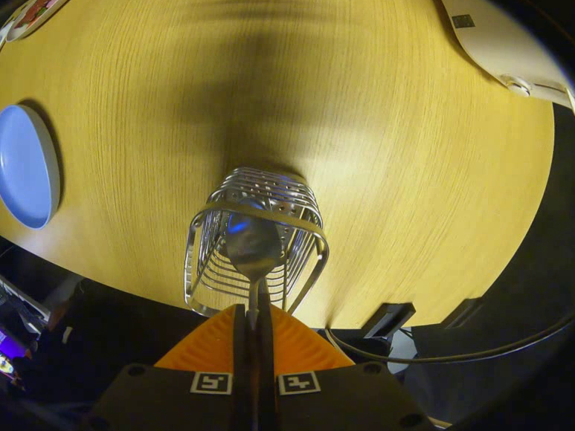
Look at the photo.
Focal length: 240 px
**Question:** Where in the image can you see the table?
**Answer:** (370, 122)

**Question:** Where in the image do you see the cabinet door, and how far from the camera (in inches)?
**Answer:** The camera can't see the cabinet door from here.

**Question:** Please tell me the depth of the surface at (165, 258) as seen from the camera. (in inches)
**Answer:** 10.0 in from the camera.

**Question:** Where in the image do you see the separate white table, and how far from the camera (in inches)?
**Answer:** I can't see the separate white table here.

